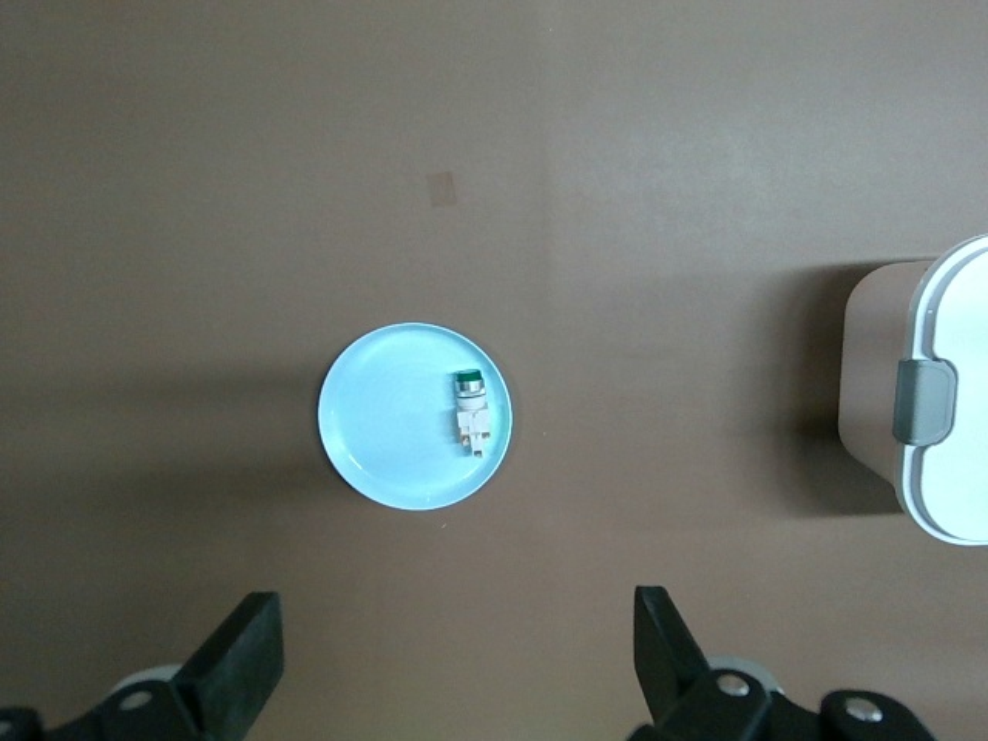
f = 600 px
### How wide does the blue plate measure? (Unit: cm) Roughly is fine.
18 centimetres.

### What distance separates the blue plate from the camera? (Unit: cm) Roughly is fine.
58 centimetres.

